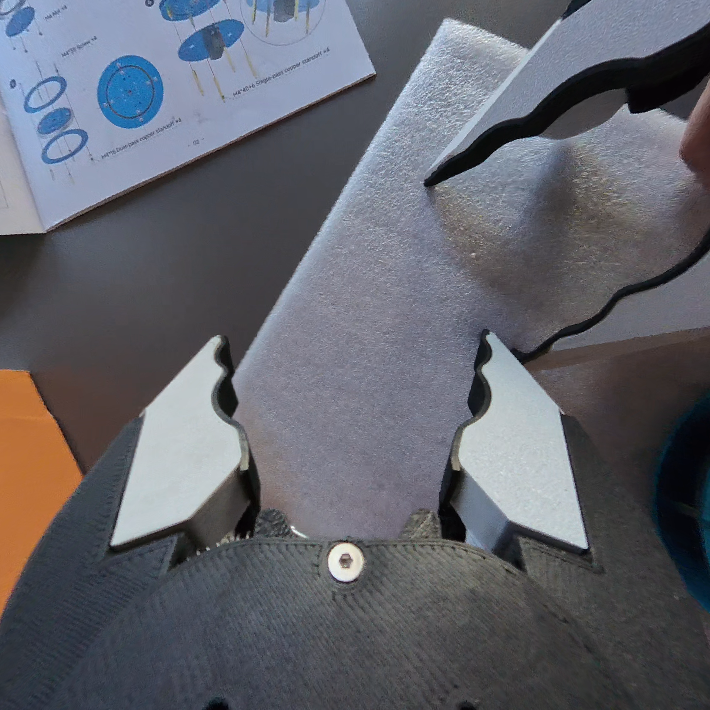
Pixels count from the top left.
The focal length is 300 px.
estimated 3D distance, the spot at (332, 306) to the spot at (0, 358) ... 201 millimetres
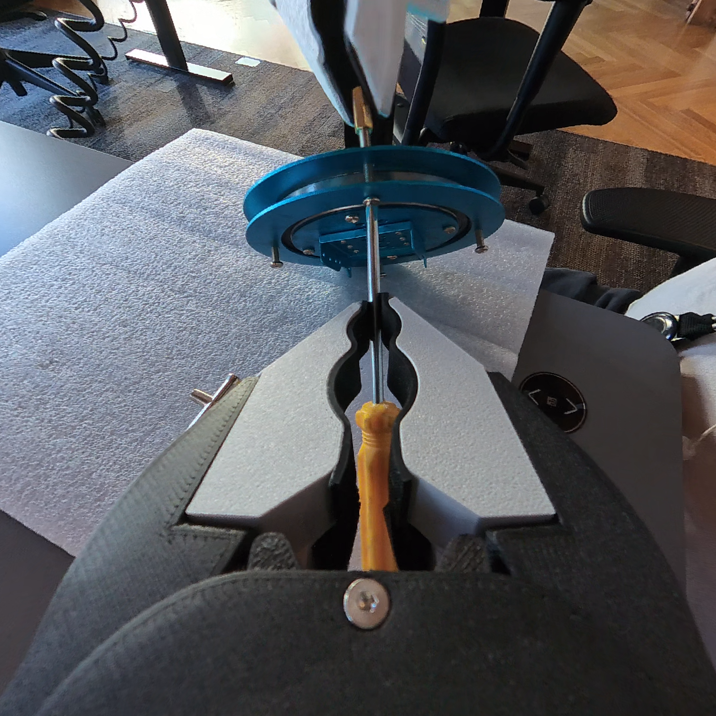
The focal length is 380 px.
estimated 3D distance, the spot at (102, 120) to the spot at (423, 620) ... 2121 millimetres
